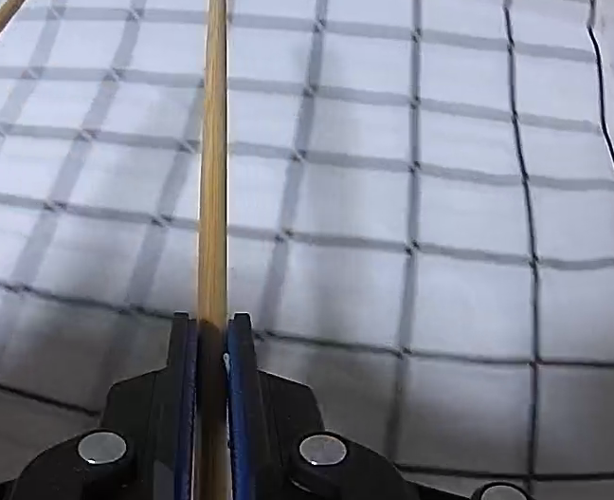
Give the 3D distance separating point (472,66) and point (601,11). Looks like 84 millimeters.
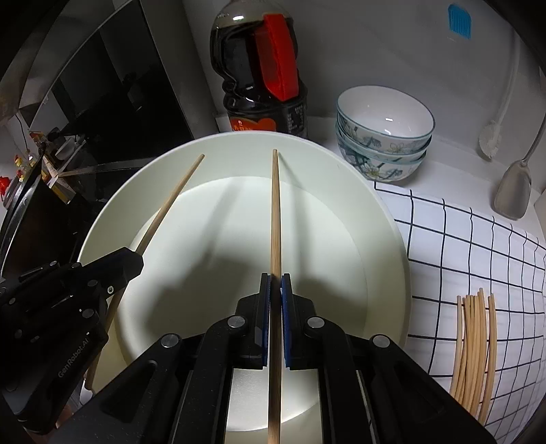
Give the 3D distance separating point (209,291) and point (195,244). Looks like 54 millimeters.
